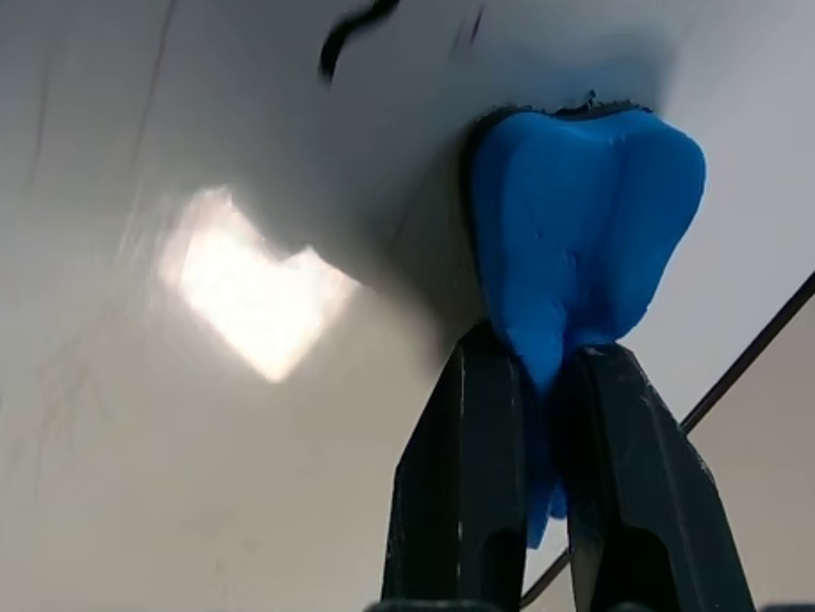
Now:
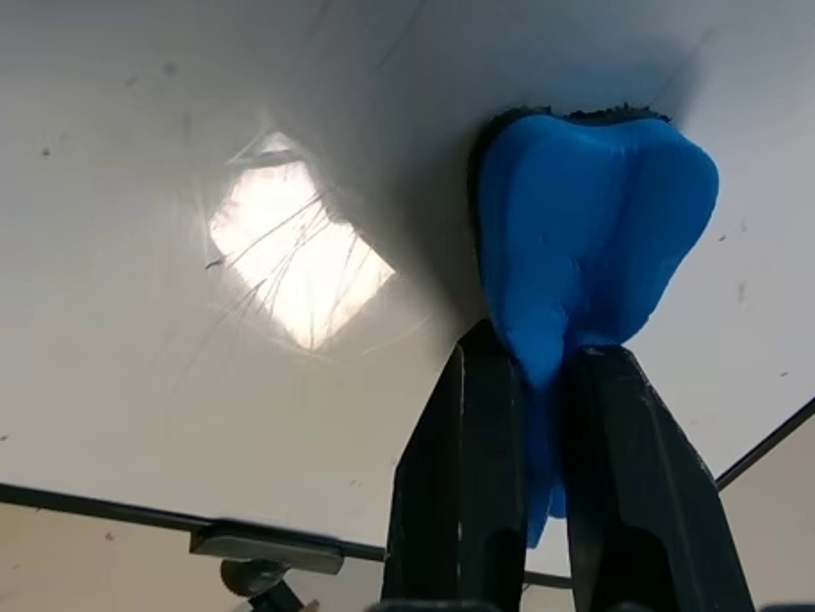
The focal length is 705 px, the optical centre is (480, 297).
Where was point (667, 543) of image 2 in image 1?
on the gripper
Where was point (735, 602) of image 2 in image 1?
on the gripper
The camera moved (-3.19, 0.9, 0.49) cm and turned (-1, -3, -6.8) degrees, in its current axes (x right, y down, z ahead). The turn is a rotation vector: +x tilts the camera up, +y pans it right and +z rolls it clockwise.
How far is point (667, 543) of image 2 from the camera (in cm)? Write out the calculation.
In image 1: it moves with the camera, so can't triangulate
Depth by eye ≈ 7.9 cm
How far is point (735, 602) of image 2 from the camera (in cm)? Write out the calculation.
In image 1: it moves with the camera, so can't triangulate
Depth by eye ≈ 7.3 cm
